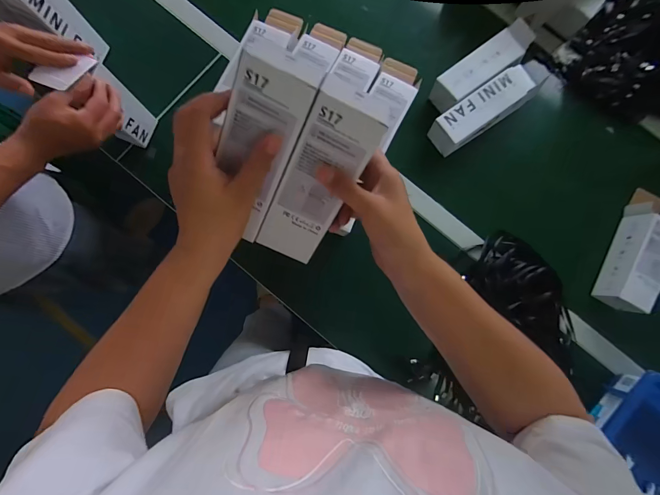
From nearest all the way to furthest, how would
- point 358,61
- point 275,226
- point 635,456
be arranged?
point 275,226
point 358,61
point 635,456

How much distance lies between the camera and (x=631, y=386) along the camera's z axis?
1.882 ft

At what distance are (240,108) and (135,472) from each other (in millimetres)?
272

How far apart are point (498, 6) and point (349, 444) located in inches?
33.18

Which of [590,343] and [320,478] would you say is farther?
[590,343]

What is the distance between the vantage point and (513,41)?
0.619 meters

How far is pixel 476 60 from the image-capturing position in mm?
622

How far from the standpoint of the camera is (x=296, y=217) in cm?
33.6

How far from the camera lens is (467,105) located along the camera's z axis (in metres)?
0.612

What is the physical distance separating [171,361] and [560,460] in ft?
1.149

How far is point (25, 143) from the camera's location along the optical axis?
1.438 ft

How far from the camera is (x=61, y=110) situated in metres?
0.445

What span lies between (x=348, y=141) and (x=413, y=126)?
491 millimetres

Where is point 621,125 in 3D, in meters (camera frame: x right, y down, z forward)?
(0.600, -0.250, 0.685)

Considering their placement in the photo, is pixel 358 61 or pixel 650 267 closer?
pixel 358 61

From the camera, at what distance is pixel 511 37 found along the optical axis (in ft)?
2.021

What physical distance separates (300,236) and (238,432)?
7.45 inches

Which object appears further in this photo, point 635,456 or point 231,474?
point 635,456

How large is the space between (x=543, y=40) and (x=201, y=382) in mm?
927

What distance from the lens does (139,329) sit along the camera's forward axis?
0.980 feet

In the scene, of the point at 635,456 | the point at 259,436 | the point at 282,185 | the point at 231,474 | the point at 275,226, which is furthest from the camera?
the point at 635,456

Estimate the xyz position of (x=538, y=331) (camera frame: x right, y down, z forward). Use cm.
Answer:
(37.7, 15.1, 60.1)

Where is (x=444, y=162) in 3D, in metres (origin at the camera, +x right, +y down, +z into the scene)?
(0.239, -0.177, 0.698)
